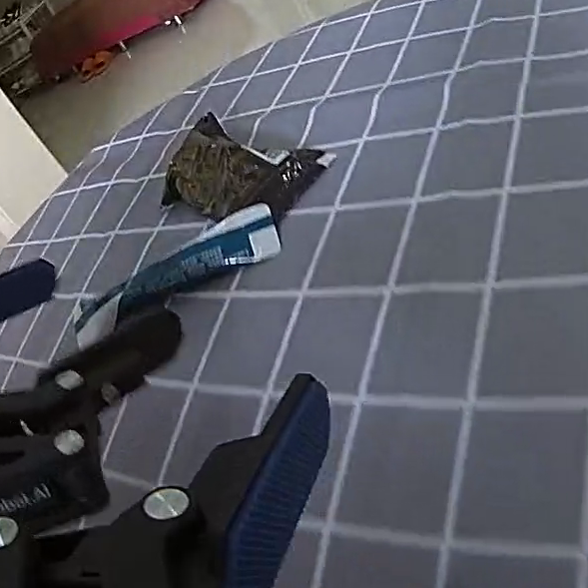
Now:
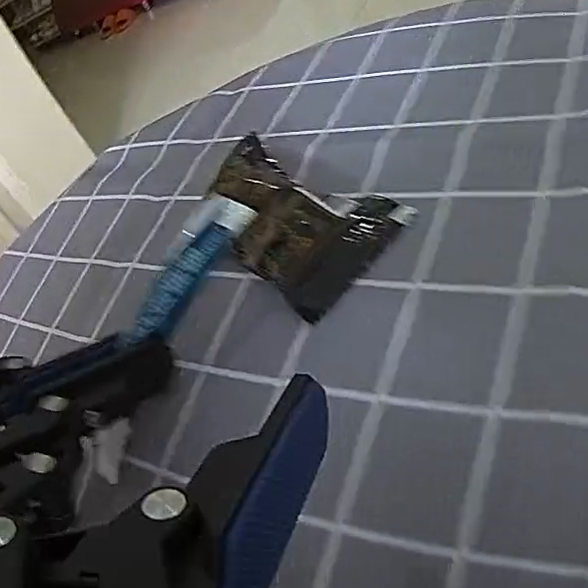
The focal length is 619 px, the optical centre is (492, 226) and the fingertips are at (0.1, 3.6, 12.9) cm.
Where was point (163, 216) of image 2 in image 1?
[140, 191]
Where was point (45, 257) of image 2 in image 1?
[37, 245]
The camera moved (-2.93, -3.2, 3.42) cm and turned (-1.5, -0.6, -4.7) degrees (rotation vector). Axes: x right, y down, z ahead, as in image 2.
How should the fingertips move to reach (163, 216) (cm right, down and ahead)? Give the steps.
In image 1: (140, 191)
Lens distortion: too large to triangulate
Depth ≈ 22.3 cm
Right of the camera ≈ -13.2 cm
Down from the camera ≈ -0.4 cm
From the fingertips = (right, down, depth) - fingertips = (-13.2, -0.4, 22.3) - (0.1, 3.6, 12.9) = (-13.3, -4.0, 9.4) cm
Between the fingers? no
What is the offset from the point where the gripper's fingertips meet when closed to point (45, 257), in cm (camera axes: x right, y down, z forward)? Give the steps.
In image 1: (37, 245)
Lens distortion: too large to triangulate
Depth ≈ 22.9 cm
Right of the camera ≈ -20.5 cm
Down from the camera ≈ 1.4 cm
From the fingertips = (right, down, depth) - fingertips = (-20.5, 1.4, 22.9) - (0.1, 3.6, 12.9) = (-20.6, -2.2, 10.0) cm
Between the fingers? no
